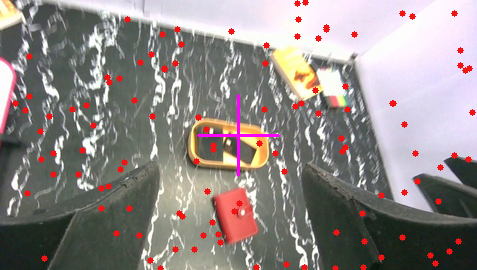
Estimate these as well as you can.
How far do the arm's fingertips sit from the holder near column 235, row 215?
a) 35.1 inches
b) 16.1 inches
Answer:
b
